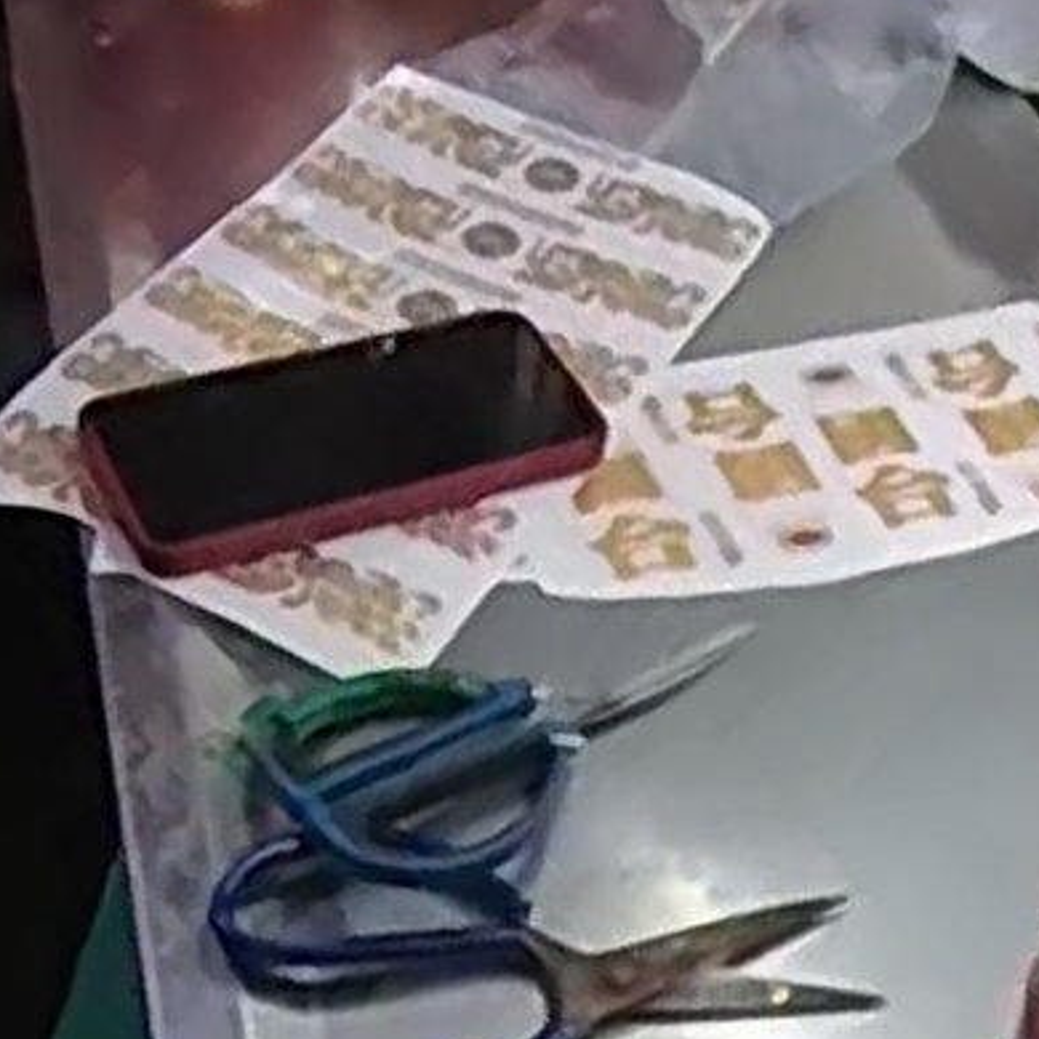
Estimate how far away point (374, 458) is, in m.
0.706
